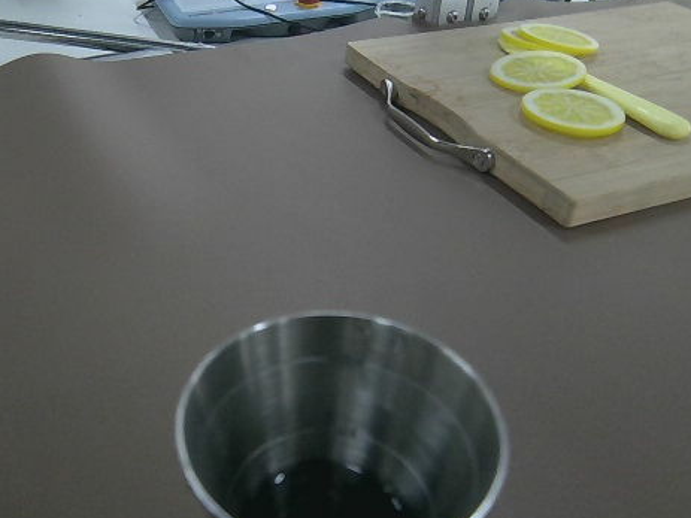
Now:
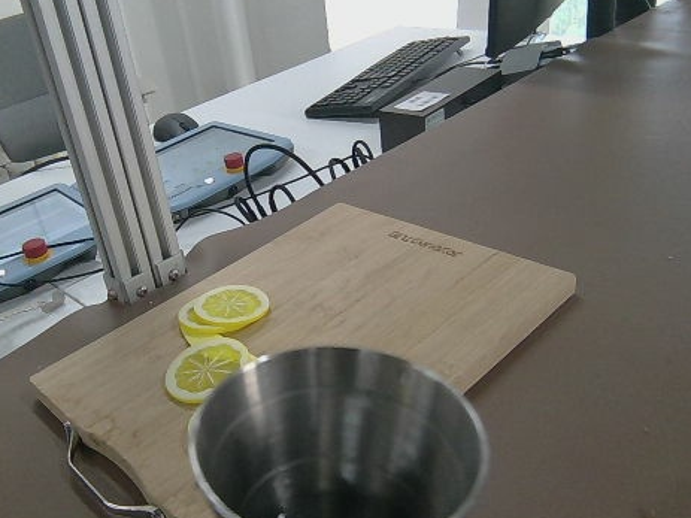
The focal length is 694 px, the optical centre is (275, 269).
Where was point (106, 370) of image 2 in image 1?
[425, 54]
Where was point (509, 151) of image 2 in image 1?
out of view
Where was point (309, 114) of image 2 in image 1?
out of view
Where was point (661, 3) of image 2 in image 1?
out of view
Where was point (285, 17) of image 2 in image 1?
out of view
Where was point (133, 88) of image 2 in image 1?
out of view
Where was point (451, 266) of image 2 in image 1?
out of view
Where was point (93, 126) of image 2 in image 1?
out of view
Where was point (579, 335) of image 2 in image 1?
out of view
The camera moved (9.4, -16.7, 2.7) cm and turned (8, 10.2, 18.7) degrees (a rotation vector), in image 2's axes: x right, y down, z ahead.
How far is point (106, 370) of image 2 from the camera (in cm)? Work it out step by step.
Match in image 1: (425, 54)
Lens distortion: small
With the camera's turn undone = (425, 54) rotated by (-8, -10.2, -18.7) degrees = (241, 142)
Parallax in y = 142 − 370 = -228 px
Pixels from centre = 142 − 269 = -127 px
Depth = (focal length × move down − pixels from centre × move ahead) / parallax = (694 × (-16.7) − (-127) × 2.7) / (-228) = (-11589.8 − (-342.9)) / (-228) = -11246.9 / (-228) = 49.3 cm
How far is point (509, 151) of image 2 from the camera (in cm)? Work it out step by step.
Match in image 1: out of view, so can't triangulate
Depth by eye ≈ 75.5 cm
